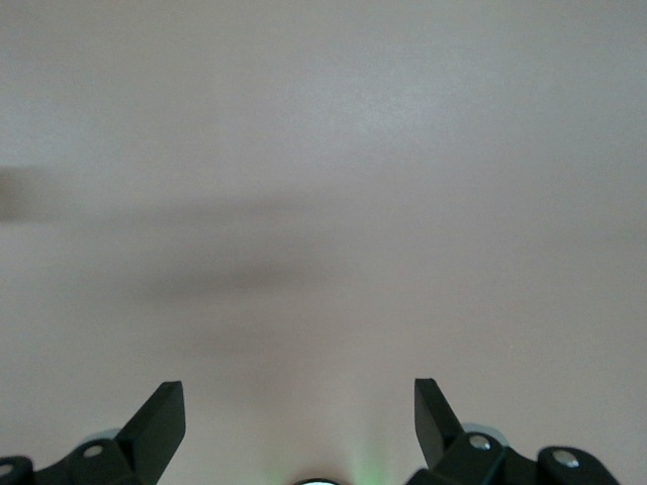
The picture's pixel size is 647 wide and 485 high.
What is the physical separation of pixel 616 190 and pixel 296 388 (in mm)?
578

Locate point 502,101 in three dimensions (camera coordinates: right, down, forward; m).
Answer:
(0.246, -0.198, 0.539)

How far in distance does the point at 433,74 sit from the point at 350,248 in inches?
10.52

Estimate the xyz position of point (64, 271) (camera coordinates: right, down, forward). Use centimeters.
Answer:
(-39.5, 4.1, 58.5)

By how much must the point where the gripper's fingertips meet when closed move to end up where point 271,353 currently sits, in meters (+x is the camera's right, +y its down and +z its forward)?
(-0.077, 0.115, 0.463)

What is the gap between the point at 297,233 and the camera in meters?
0.580

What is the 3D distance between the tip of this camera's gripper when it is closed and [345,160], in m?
0.431

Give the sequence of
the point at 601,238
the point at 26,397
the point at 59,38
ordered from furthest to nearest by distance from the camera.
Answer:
the point at 26,397 → the point at 601,238 → the point at 59,38

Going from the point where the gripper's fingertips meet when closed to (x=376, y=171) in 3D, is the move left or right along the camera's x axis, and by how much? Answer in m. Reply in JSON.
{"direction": "right", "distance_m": 0.083}

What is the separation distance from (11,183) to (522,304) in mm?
782

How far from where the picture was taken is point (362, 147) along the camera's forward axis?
0.551m

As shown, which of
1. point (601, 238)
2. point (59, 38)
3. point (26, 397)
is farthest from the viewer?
point (26, 397)

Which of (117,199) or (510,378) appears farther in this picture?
(510,378)

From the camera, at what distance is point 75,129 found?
536 mm

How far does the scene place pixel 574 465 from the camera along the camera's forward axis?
0.092 metres

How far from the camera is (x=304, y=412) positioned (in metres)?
0.656

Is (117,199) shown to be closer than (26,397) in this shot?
Yes

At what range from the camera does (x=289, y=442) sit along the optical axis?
0.670 meters

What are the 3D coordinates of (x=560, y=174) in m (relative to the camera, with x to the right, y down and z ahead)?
(0.342, -0.102, 0.566)

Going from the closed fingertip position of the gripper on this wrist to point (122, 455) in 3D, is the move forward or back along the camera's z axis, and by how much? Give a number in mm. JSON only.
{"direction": "back", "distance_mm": 59}

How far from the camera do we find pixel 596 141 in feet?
1.823

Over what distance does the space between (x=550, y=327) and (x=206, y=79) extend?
64.2 centimetres

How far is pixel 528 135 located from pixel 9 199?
747 mm

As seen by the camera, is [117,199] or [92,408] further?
[92,408]

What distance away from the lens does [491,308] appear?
0.616m

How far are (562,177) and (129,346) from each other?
709 millimetres

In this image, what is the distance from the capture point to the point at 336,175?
1.836 ft
